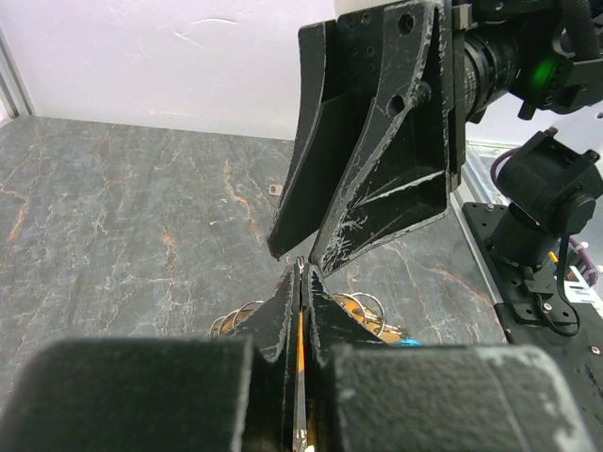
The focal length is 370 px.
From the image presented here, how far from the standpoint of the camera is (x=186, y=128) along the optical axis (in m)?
0.673

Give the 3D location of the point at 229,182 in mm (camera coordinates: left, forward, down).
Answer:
(110, 524, -64)

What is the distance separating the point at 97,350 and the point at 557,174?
0.412 m

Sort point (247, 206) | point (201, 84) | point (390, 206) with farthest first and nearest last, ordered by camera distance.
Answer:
point (201, 84) > point (247, 206) > point (390, 206)

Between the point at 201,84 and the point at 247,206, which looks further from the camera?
the point at 201,84

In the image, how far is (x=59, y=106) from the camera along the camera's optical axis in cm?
65.3

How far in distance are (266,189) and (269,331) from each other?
44.4cm

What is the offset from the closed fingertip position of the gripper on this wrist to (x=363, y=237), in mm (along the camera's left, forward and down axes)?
(-28, 26, -14)

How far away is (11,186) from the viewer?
47.2 centimetres

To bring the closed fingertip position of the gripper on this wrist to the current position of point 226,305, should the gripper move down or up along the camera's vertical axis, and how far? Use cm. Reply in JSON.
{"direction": "down", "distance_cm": 5.9}

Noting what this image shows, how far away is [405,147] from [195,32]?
1.721ft

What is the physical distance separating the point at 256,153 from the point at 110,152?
0.721ft

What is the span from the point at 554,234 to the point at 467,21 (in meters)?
0.309

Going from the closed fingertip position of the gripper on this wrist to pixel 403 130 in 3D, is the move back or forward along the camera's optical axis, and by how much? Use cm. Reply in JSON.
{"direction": "forward", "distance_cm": 2.7}

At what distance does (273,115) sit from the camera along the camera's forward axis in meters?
0.655

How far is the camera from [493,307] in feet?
1.298

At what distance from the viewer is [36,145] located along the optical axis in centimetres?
55.0

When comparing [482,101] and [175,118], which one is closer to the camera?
[482,101]

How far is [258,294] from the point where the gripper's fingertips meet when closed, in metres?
0.241

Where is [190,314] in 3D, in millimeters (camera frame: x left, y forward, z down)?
(112, 355, 84)

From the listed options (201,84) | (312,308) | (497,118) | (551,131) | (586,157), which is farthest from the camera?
(497,118)

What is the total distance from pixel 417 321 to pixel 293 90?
437mm

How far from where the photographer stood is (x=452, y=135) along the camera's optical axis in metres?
0.181

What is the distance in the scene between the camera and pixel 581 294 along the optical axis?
0.420 metres

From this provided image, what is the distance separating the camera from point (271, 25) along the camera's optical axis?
1.859 feet

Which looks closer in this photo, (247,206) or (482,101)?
(482,101)

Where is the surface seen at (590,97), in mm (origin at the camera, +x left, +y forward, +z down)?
(-185, 239, -85)
